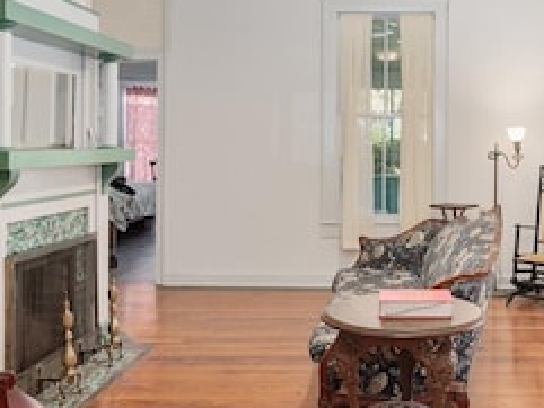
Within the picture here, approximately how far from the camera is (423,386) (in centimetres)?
334

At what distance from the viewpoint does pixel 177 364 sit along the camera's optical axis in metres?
4.49

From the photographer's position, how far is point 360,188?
20.9 ft

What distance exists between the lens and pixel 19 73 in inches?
149

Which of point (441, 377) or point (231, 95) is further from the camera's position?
point (231, 95)

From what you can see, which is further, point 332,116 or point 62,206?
point 332,116

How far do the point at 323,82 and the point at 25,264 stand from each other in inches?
131

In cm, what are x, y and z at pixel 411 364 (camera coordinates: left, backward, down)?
(-63, -311, 70)

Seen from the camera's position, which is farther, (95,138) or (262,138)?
(262,138)

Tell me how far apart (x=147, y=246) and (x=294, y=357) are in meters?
5.53

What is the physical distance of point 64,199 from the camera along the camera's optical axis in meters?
4.28

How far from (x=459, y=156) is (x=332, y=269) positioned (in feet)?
5.14

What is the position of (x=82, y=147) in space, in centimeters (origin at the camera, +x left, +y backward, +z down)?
(111, -441, -36)

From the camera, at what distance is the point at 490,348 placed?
457cm

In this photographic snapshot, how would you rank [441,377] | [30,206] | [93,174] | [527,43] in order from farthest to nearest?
[527,43], [93,174], [30,206], [441,377]

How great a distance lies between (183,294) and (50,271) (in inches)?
92.3

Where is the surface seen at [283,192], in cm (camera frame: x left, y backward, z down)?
(-13, -651, -12)

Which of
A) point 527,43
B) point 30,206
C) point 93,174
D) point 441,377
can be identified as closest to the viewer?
point 441,377

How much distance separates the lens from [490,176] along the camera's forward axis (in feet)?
20.4

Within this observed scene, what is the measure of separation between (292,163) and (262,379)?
272cm

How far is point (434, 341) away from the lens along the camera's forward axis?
2.66m

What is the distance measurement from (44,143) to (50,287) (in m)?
0.80

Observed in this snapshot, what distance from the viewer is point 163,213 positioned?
21.8 feet
